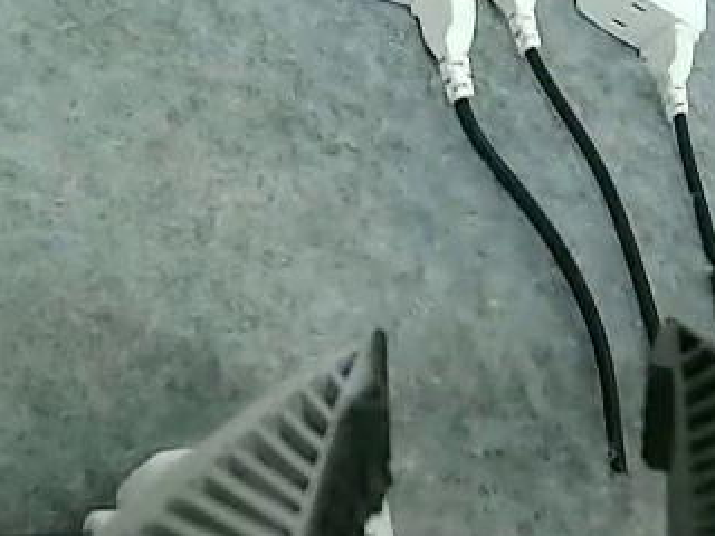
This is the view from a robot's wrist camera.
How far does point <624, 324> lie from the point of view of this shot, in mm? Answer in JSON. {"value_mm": 316}
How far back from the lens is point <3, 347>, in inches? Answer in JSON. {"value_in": 8.2}
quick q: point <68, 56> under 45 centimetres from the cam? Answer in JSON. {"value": true}
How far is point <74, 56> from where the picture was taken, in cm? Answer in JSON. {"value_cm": 25.3}
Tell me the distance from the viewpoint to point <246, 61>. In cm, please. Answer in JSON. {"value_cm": 28.5}
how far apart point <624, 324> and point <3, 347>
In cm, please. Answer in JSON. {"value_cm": 18.7}
